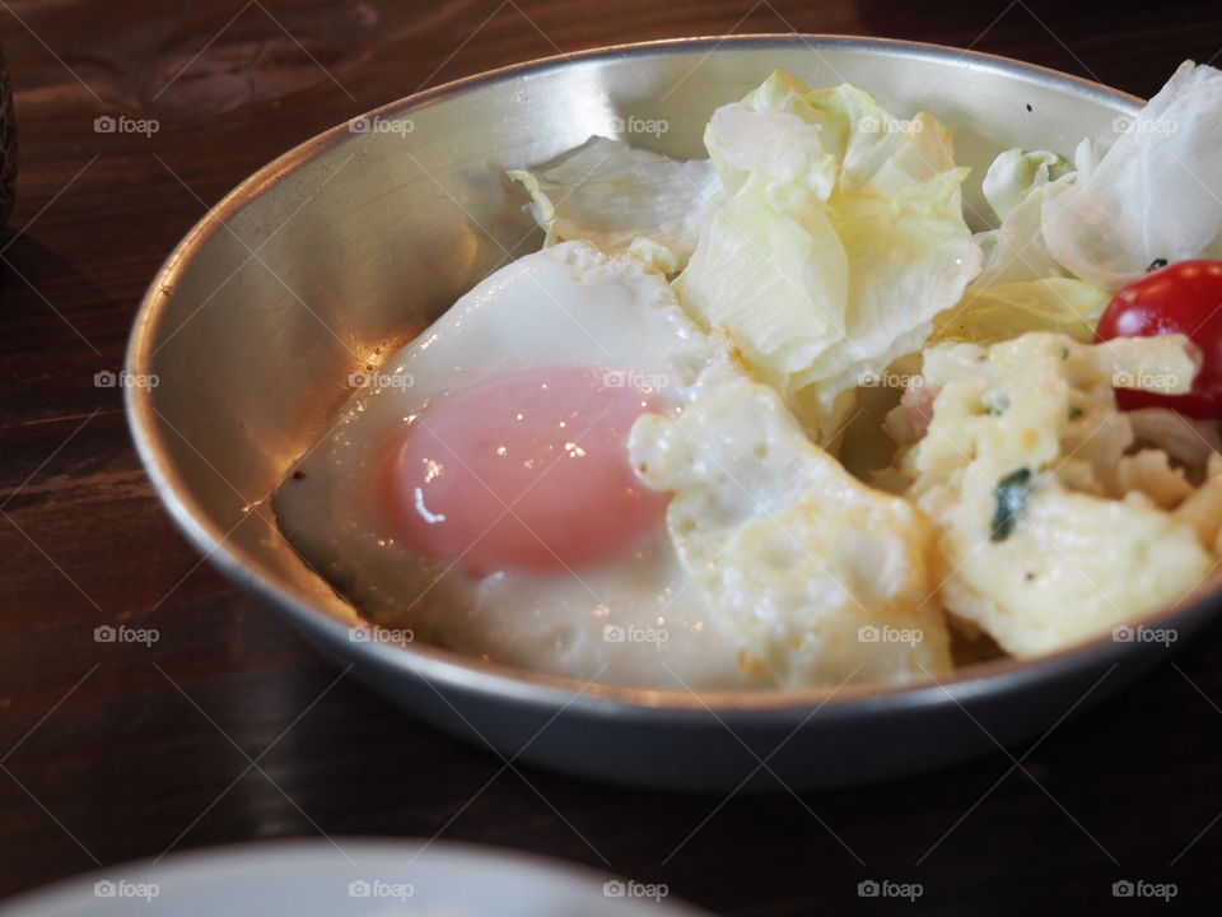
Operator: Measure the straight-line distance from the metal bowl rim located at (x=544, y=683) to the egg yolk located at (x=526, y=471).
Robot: 2.6 inches.
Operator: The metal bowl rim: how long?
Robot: 5.6 inches.
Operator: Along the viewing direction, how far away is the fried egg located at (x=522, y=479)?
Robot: 11.6 inches.
